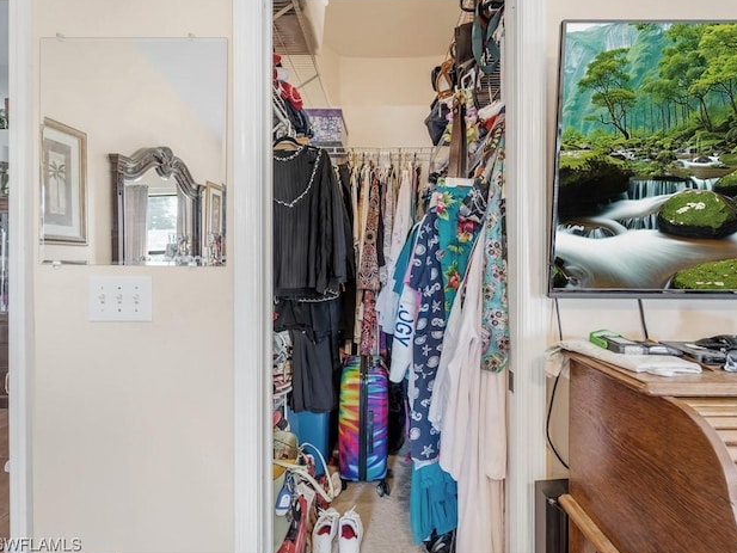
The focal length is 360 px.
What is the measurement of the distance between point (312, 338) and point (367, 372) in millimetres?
449

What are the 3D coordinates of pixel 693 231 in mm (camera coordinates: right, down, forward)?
(788, -110, 866)

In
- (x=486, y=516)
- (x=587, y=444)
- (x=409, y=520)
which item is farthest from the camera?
(x=409, y=520)

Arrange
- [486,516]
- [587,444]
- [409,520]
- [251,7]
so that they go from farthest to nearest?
[409,520]
[486,516]
[251,7]
[587,444]

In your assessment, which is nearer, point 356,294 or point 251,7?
point 251,7

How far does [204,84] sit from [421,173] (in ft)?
4.86

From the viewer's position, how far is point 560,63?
2.80ft

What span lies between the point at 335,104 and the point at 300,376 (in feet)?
6.42

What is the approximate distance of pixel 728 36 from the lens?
0.80 metres

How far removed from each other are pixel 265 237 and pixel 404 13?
80.5 inches

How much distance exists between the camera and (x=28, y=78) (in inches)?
38.0

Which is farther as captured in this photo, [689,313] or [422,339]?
[422,339]

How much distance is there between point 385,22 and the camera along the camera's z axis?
2.33 m

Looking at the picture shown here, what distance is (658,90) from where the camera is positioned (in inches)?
32.9

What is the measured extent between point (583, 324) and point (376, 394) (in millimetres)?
1284

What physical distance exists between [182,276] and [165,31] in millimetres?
654

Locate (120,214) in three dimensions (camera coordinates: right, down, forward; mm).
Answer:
(-669, -167, 975)

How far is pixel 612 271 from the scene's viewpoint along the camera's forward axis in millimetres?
888

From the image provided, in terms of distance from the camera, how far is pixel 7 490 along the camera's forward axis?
40.9 inches

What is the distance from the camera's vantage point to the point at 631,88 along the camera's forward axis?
2.76 feet

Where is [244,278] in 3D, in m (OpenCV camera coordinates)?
(-0.33, 0.01, 0.97)

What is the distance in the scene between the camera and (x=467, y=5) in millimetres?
1505

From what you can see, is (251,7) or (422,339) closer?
(251,7)
